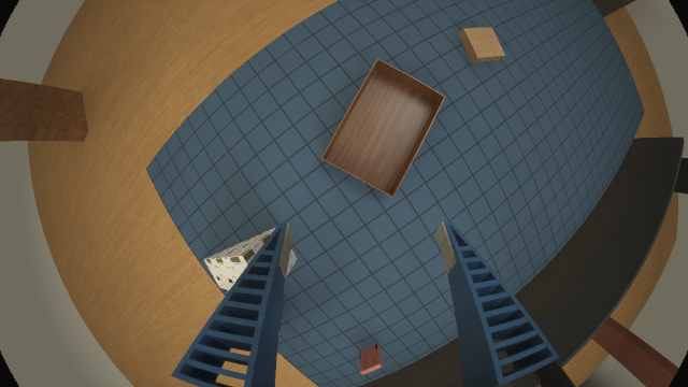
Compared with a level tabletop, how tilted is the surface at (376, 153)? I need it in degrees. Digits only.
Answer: 0
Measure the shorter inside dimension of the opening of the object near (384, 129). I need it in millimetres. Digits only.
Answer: 103
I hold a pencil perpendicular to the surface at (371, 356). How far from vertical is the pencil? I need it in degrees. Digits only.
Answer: 90
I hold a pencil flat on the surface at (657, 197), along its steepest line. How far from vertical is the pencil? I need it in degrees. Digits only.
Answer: 0
